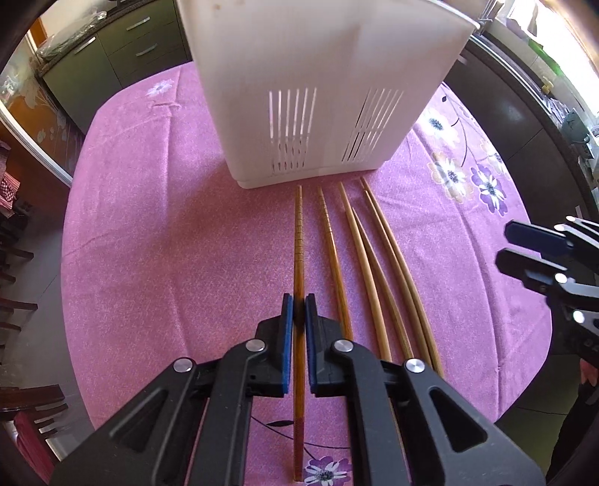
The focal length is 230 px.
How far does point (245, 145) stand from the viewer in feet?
0.409

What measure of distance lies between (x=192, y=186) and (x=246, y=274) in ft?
0.297

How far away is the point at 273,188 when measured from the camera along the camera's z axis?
0.182 metres

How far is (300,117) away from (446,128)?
240mm

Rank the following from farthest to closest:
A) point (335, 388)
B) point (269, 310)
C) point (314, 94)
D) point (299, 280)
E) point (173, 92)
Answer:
1. point (173, 92)
2. point (269, 310)
3. point (299, 280)
4. point (314, 94)
5. point (335, 388)

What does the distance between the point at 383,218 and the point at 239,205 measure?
11.6cm

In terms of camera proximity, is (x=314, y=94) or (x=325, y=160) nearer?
(x=314, y=94)

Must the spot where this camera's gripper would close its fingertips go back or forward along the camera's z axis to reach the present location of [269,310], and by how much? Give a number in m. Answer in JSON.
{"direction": "forward", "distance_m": 0.025}

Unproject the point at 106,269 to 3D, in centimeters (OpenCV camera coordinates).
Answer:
(-17.0, 2.2, 15.2)

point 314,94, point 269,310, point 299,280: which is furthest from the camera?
point 269,310

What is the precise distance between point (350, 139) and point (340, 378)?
0.139 m

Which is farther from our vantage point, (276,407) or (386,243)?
(386,243)

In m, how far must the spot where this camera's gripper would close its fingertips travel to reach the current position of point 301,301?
0.013

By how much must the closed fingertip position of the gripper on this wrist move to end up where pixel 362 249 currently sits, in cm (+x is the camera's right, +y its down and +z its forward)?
(4.9, -3.1, 3.7)

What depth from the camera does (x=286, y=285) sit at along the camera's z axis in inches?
6.34

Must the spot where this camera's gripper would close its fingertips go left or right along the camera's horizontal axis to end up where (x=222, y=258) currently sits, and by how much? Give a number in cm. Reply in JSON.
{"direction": "left", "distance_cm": 5.5}

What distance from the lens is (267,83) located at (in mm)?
84

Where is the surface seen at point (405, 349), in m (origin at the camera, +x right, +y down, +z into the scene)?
(0.083, 0.080, 0.149)

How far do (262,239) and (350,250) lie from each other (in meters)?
0.067

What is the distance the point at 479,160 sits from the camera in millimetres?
219

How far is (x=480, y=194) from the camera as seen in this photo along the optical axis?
20.1 centimetres

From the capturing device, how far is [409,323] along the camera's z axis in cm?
15.8

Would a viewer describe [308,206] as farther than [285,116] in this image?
Yes

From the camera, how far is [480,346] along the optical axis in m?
0.153

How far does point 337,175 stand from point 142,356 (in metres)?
0.222

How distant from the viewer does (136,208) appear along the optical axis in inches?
6.70

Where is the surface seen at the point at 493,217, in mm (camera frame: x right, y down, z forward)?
(228, -32, 194)
